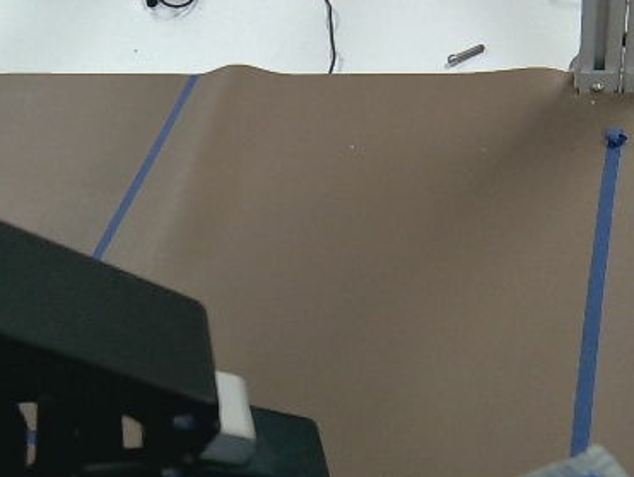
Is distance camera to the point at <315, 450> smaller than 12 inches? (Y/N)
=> Y
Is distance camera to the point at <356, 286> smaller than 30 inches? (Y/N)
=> Y
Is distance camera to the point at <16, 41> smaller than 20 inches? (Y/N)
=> N
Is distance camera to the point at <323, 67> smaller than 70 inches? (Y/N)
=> Y
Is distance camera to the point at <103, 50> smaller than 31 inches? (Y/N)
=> N
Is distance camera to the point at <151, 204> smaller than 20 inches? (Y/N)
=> N
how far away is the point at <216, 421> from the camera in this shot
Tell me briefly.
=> Estimated at 6.5 inches.
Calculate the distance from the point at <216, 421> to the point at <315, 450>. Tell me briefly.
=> Just about 2.0 inches.
